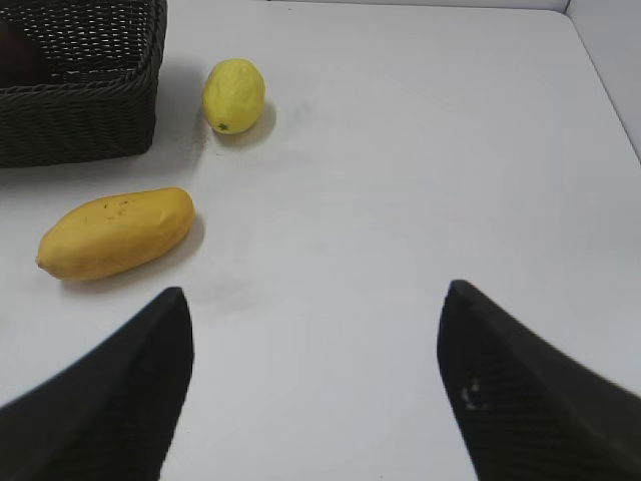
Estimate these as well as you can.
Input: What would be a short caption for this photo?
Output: Yellow produce beside a dark basket
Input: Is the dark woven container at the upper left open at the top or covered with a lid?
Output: Open at the top
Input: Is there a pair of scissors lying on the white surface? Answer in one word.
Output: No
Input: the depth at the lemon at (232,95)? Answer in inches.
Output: 18.2
